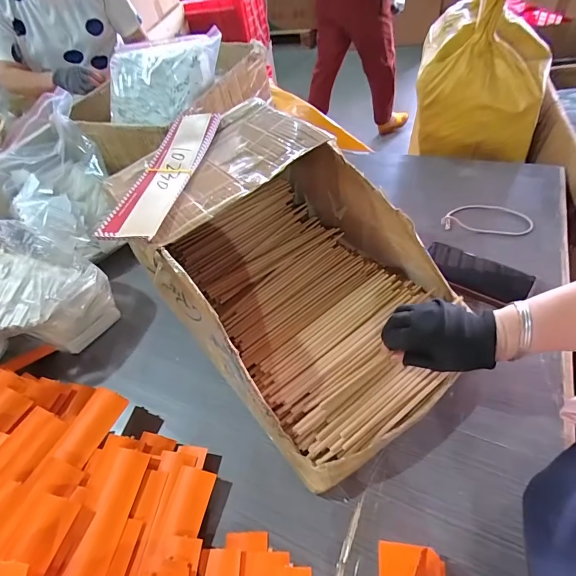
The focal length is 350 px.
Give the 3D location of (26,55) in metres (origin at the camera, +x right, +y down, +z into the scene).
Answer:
(-0.834, -0.742, 1.131)

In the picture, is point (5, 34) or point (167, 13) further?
point (167, 13)

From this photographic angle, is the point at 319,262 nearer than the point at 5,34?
Yes

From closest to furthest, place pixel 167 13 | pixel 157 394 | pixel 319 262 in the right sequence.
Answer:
pixel 157 394 < pixel 319 262 < pixel 167 13

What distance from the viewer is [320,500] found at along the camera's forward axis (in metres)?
0.407

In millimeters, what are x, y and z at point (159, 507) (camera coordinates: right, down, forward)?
(-148, 254, 409)

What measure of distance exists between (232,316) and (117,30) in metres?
1.242

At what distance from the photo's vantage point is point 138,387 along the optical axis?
1.772ft

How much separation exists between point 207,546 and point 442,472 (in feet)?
0.905

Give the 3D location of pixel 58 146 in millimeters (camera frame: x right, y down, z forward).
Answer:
(-456, -281, 704)

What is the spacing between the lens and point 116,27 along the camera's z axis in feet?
3.926

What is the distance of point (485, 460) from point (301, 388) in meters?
0.225

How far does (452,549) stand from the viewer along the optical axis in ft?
1.190

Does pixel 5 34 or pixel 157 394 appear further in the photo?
pixel 5 34

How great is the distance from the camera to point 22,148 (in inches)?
26.84

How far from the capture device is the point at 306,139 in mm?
482

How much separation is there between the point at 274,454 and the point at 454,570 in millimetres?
217

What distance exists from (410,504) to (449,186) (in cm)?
56.5

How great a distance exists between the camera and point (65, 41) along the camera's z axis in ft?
3.748

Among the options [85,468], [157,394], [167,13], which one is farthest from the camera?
[167,13]

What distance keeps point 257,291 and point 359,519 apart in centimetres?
33.3

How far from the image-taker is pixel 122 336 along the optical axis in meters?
0.609

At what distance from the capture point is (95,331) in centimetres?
60.0
